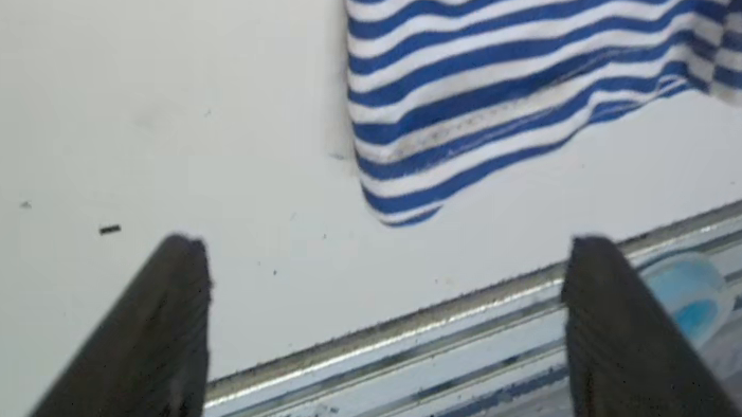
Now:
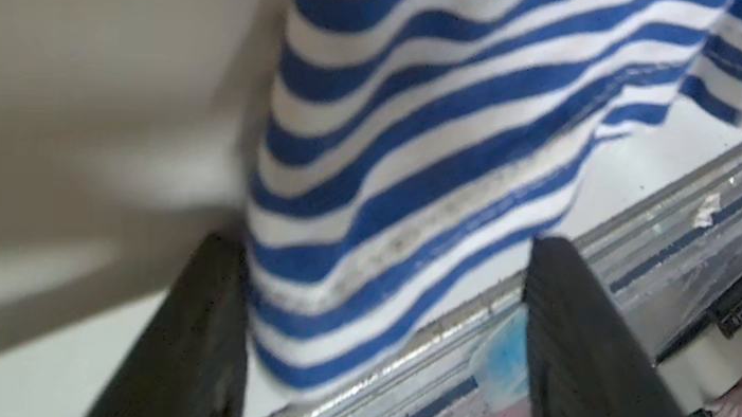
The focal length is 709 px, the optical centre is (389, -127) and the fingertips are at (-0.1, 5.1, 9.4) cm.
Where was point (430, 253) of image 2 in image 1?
[458, 147]
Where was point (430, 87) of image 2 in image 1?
[442, 46]
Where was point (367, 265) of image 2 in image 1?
[416, 143]
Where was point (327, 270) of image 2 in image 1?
[390, 140]
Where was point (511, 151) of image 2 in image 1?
[511, 93]
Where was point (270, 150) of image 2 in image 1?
[344, 76]
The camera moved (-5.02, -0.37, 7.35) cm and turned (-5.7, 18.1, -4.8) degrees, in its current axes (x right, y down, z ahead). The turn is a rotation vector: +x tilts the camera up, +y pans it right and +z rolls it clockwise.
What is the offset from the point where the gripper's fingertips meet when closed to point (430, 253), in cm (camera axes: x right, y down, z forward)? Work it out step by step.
Same point in image 1: (458, 147)
Lens distortion: small
Without the rotation = (458, 147) rotated by (5.7, -18.1, 4.8) degrees = (212, 69)
Disparity in x = 212 − 430 = -218 px
Pixels from centre = 212 − 389 = -177 px
Depth = (focal length × move right − pixels from centre × move ahead) / disparity = (709 × (-5.02) − (-177) × 7.35) / (-218) = (-3559.18 − (-1300.95)) / (-218) = -2258.23 / (-218) = 10.4 cm
Right of the camera ≈ 0.6 cm
Down from the camera ≈ 5.2 cm
Offset = (right, down, depth) − fingertips = (0.6, 5.2, 10.4) − (-0.1, 5.1, 9.4) = (0.7, 0.1, 1.0) cm
Between the fingers? maybe
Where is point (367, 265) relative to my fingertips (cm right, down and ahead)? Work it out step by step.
Same point in image 1: (416, 143)
Lens distortion: small
Without the rotation = (416, 143) rotated by (5.7, -18.1, 4.8) degrees = (169, 66)
Disparity in y = 66 − 265 = -199 px
Pixels from centre = 66 − (-127) = 193 px
Depth = (focal length × move down − pixels from centre × move ahead) / disparity = (709 × (-0.37) − 193 × 7.35) / (-199) = (-262.33 − 1418.55) / (-199) = -1680.88 / (-199) = 8.4 cm
Right of the camera ≈ -0.3 cm
Down from the camera ≈ 4.4 cm
Offset = (right, down, depth) − fingertips = (-0.3, 4.4, 8.4) − (-0.1, 5.1, 9.4) = (-0.2, -0.7, -1.0) cm
Between the fingers? maybe
